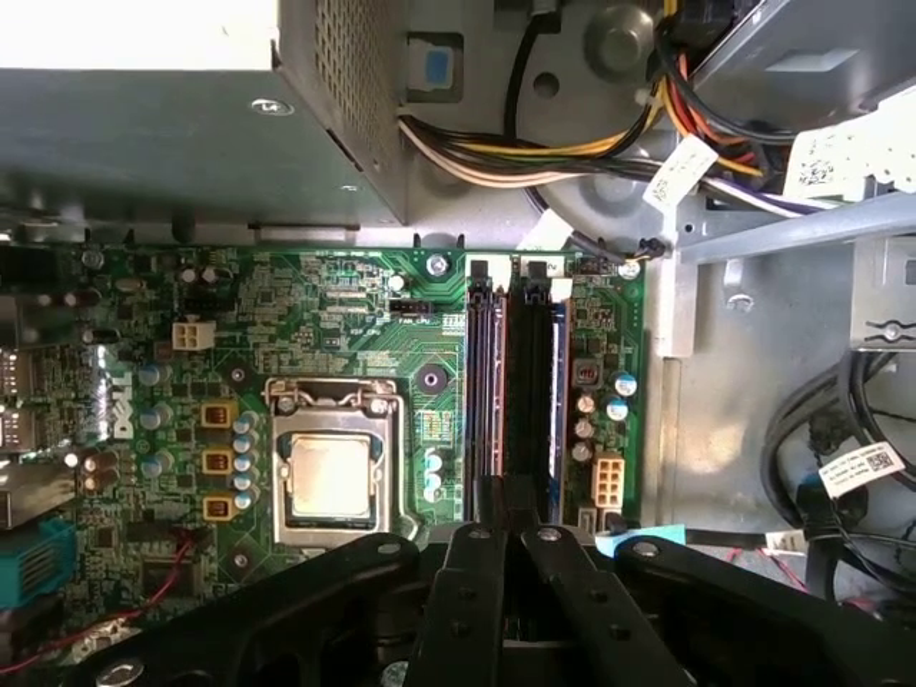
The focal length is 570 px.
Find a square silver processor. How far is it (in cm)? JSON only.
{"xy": [329, 485], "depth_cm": 21.7}
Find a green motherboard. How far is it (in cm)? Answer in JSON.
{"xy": [272, 401], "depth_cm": 21.7}
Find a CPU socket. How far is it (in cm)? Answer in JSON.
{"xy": [338, 428], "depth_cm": 21.5}
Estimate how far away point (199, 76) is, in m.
0.074
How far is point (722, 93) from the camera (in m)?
0.173
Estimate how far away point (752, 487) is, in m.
0.237
